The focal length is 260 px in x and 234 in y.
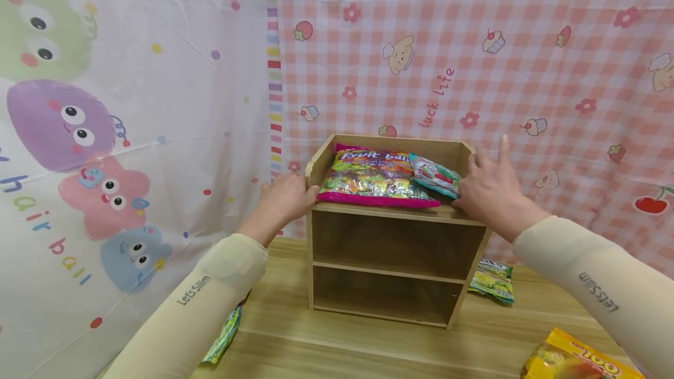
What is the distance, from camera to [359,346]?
0.54 m

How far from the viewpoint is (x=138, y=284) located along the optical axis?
1.846ft

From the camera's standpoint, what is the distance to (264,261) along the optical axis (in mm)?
335

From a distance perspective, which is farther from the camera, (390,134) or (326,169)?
(390,134)

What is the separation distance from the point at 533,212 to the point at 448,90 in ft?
1.22

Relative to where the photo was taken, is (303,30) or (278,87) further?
(278,87)

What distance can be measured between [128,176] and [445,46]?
0.70 metres

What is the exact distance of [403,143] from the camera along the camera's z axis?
644mm

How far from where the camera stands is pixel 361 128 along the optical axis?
2.147 feet

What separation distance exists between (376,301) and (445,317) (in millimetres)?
156

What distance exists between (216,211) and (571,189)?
3.023 feet

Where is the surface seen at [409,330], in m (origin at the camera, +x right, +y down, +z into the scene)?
(0.152, 0.340, 0.570)

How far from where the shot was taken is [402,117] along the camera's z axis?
623 mm

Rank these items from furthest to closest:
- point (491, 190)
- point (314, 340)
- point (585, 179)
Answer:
point (585, 179)
point (314, 340)
point (491, 190)

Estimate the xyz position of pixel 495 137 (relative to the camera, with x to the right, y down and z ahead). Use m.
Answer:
(0.357, -0.133, 0.603)

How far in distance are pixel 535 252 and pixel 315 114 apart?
1.744 ft

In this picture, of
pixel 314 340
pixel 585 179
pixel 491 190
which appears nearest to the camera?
pixel 491 190

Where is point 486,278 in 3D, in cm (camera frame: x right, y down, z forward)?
(38.3, 25.9, 68.5)

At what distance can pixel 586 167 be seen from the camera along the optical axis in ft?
1.96

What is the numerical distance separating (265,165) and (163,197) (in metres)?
0.26

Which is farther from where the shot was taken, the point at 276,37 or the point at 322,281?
the point at 322,281

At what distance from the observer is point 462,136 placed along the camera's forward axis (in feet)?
2.04

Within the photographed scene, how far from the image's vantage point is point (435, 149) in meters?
0.64
